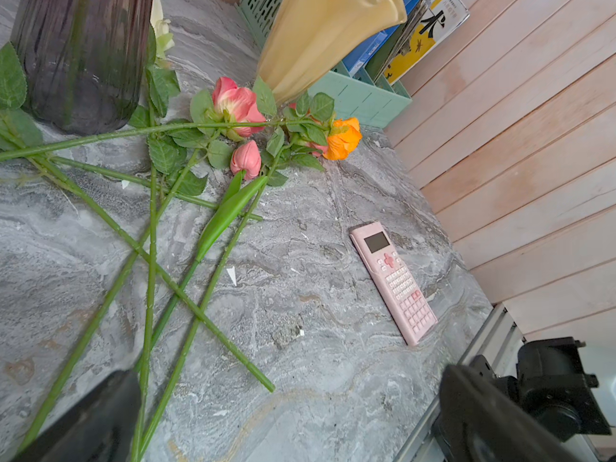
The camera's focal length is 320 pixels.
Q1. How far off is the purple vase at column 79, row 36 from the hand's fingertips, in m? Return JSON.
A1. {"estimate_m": 0.262}

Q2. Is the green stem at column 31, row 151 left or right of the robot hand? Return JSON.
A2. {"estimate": "left"}

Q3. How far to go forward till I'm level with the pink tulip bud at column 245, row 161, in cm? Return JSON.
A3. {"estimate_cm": 28.7}

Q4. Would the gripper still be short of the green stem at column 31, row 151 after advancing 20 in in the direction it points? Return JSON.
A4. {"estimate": false}

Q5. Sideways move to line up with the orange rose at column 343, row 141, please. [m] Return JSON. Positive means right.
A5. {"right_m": 0.085}

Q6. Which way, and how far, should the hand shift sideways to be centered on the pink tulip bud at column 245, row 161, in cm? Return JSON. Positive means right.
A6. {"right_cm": -5.1}

